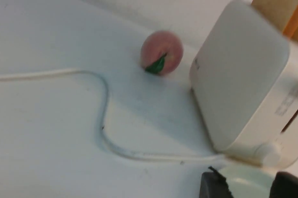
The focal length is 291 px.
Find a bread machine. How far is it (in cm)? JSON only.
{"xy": [241, 83], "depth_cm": 38.6}
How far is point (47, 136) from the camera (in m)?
0.31
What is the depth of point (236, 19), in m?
0.44
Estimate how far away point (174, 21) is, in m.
0.72
